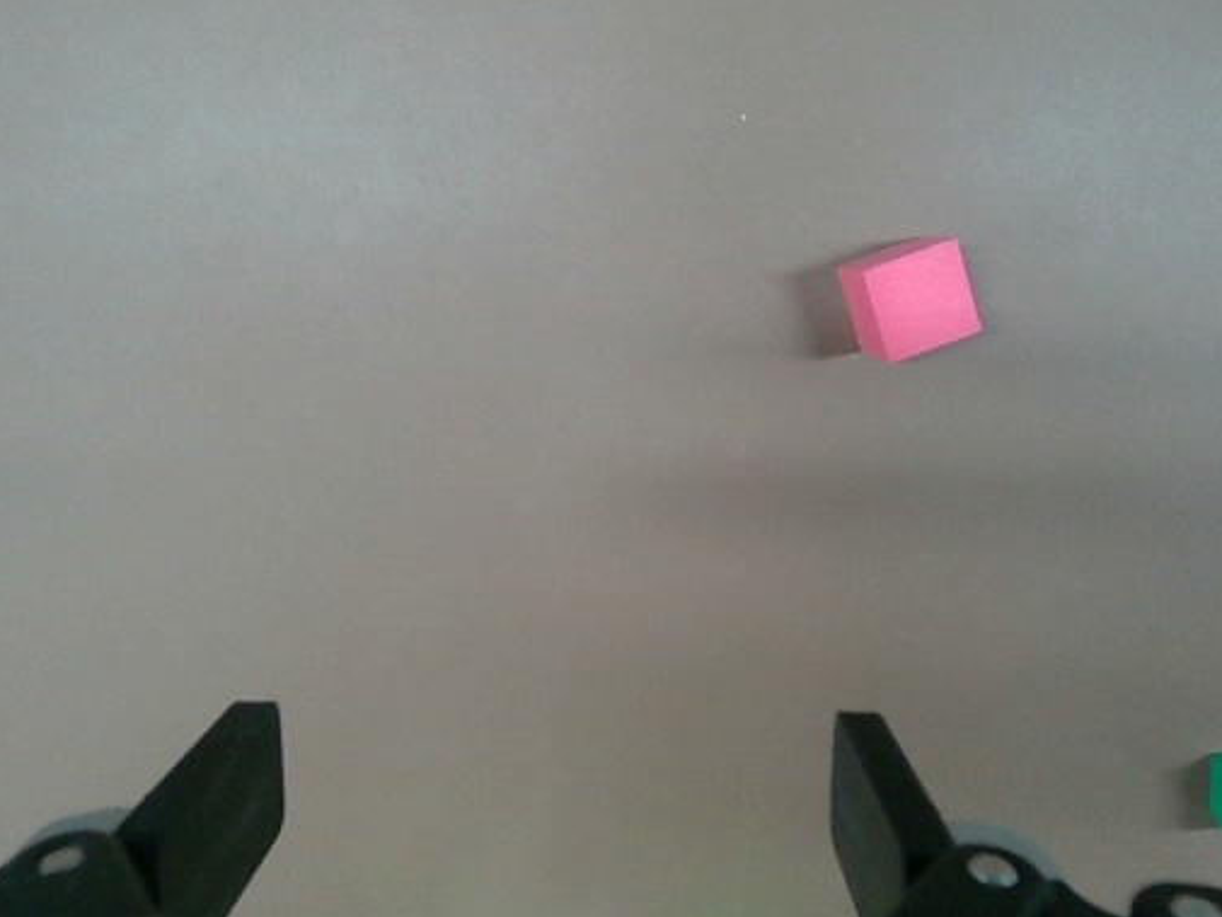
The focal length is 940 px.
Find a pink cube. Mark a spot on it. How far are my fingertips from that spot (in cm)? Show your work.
Where the fingertips would meet: at (558, 764), depth ≈ 16.4 cm
Pink cube: at (908, 291), depth ≈ 55.9 cm
Forward = object depth - fingertip depth = 55.9 - 16.4 = 39.5 cm
Right of the fingertips ≈ 18.4 cm
Down from the fingertips ≈ -13.3 cm
Distance = √(forward² + right² + down²) = √(39.5² + 18.4² + (-13.3)²) = 45.6 cm
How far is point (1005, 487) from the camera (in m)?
0.646
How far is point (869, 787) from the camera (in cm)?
12.7
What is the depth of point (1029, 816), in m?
0.693
